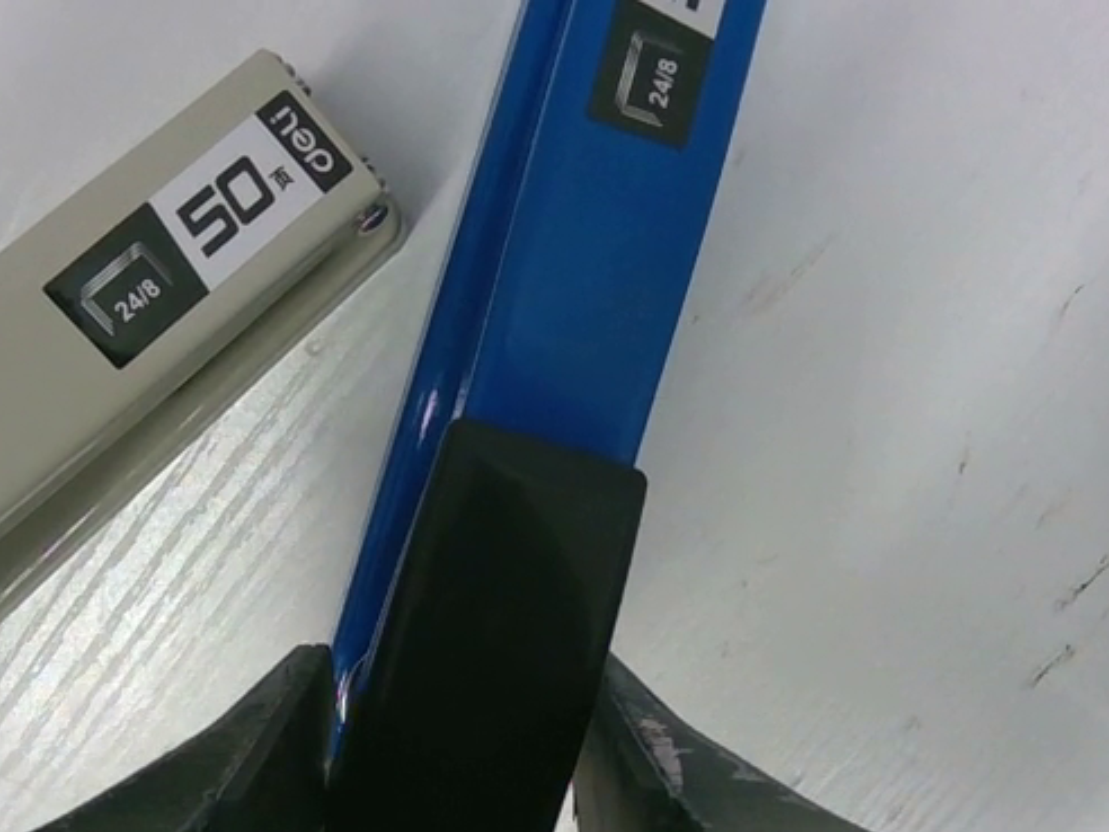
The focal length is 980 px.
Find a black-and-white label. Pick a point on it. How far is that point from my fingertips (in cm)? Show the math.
Where the fingertips would meet: pixel (451, 666), depth ~ 14.9 cm
Black-and-white label: pixel (643, 100), depth ~ 11.9 cm
Forward = object depth - fingertip depth = 11.9 - 14.9 = -3.0 cm
Right of the fingertips ~ 2.4 cm
Down from the fingertips ~ -7.3 cm
Straight-line distance = sqrt(forward**2 + right**2 + down**2) = sqrt((-3.0)**2 + 2.4**2 + (-7.3)**2) = 8.2 cm
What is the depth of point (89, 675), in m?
0.170
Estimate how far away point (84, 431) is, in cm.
11.7
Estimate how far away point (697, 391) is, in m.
0.166
